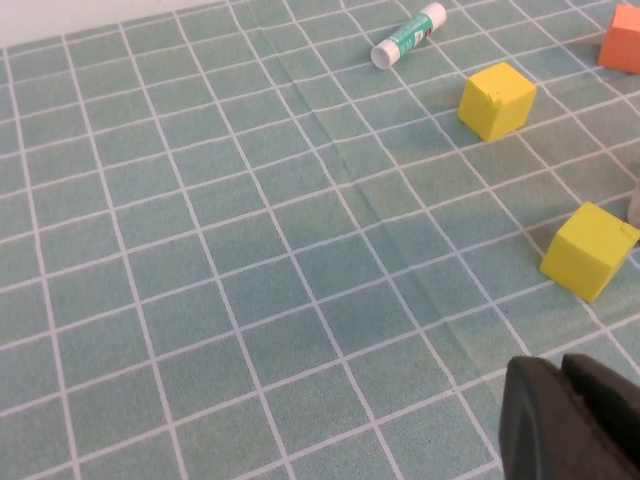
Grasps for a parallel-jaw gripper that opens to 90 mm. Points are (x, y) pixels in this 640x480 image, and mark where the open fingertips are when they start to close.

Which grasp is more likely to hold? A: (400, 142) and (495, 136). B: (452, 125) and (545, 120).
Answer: B

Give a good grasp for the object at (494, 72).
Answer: [[457, 88], [534, 140]]

